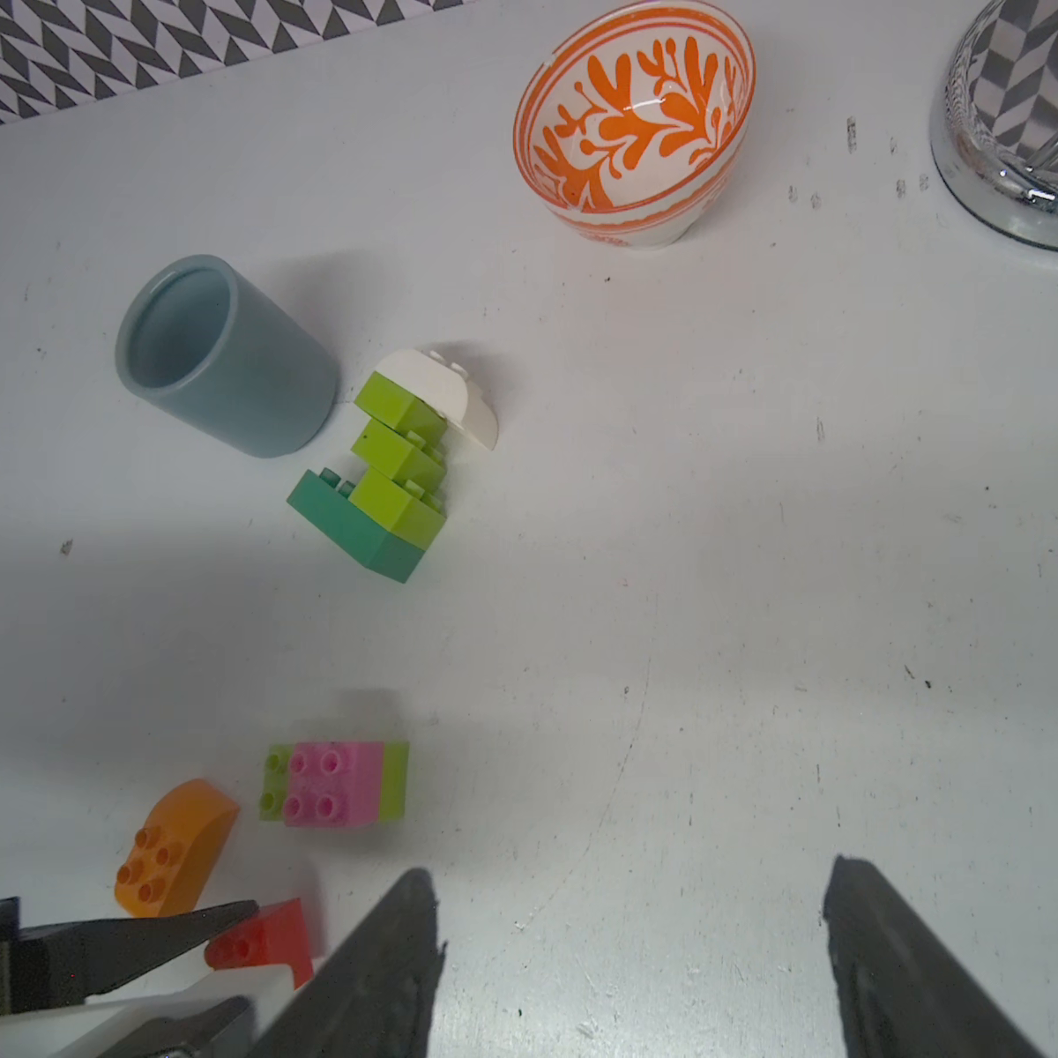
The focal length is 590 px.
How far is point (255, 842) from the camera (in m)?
0.279
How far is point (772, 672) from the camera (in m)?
0.243
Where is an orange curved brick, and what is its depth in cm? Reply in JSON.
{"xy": [176, 847], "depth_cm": 26.8}
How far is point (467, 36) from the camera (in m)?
0.397
